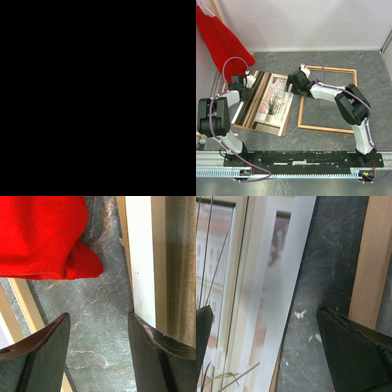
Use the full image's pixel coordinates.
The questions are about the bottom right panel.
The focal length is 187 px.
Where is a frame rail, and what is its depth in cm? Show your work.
Pixel: (377, 253)
Edge pixels: (359, 250), (390, 257)
Size in the image = sqrt((390 - 359)^2 + (257 - 250)^2) = 32 px
True size: about 2.1 cm
Depth = focal length * true size / size in the image = 187 * 2.1 / 32 = 12.3 cm
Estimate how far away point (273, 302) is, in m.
0.17
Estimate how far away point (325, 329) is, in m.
0.13
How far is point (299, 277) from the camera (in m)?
0.15
